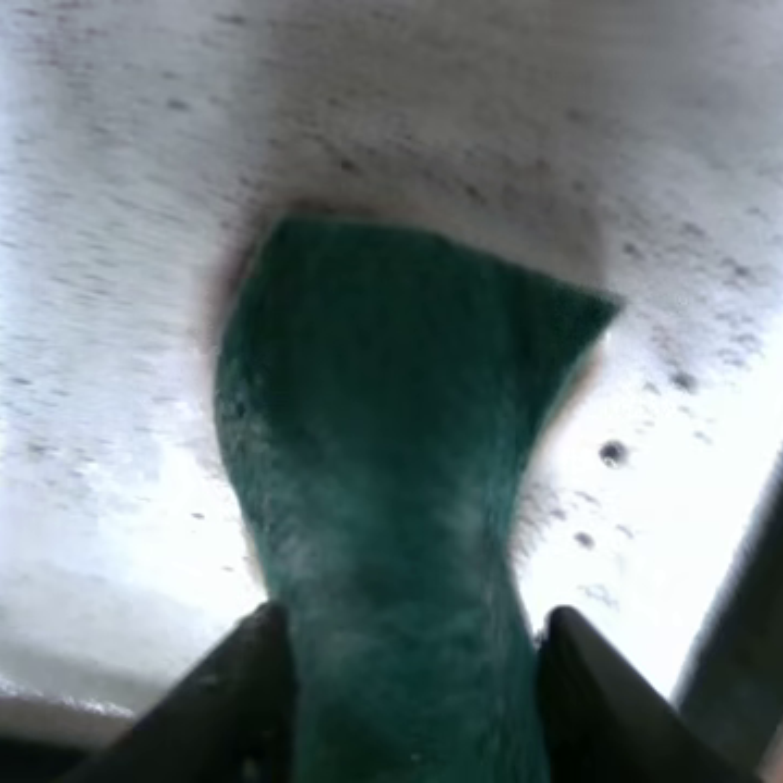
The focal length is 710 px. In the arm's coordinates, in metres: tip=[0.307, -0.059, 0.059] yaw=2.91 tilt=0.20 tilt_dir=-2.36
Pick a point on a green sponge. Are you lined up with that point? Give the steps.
Green sponge: pixel (392, 436)
Spot straight below the gripper: (408, 643)
Error right in the picture ≈ -0.001 m
Error up in the picture ≈ 0.021 m
Picture right, in the arm's axes = (cos(yaw), sin(yaw)) = (cos(2.91), sin(2.91)) = (-0.973, 0.230)
Picture up, in the arm's axes = (-sin(yaw), cos(yaw)) = (-0.230, -0.973)
Move = error right × picture right + error up × picture up = -0.001 × (-0.973, 0.230) + 0.021 × (-0.230, -0.973) = (-0.004, -0.021) m
New position = tip + move = (0.307, -0.059) + (-0.004, -0.021) = (0.303, -0.080) m
Distance to move = √((-0.004)² + (-0.021)²) = 0.021 m
Lined up (within 0.02 m)? 0.021 ≥ 0.02, so no
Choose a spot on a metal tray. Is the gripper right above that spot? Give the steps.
Metal tray: pixel (107, 327)
Spot straight below the gripper: (408, 643)
Error right in the picture ≈ -0.053 m
Error up in the picture ≈ 0.033 m
Picture right, in the arm's axes = (cos(yaw), sin(yaw)) = (cos(2.91), sin(2.91)) = (-0.973, 0.230)
Picture up, in the arm's axes = (-sin(yaw), cos(yaw)) = (-0.230, -0.973)
Move = error right × picture right + error up × picture up = -0.053 × (-0.973, 0.230) + 0.033 × (-0.230, -0.973) = (0.044, -0.044) m
New position = tip + move = (0.307, -0.059) + (0.044, -0.044) = (0.351, -0.103) m
Distance to move = √(0.044² + (-0.044)²) = 0.062 m
Lined up (within 0.02 m)? 0.062 ≥ 0.02, so no
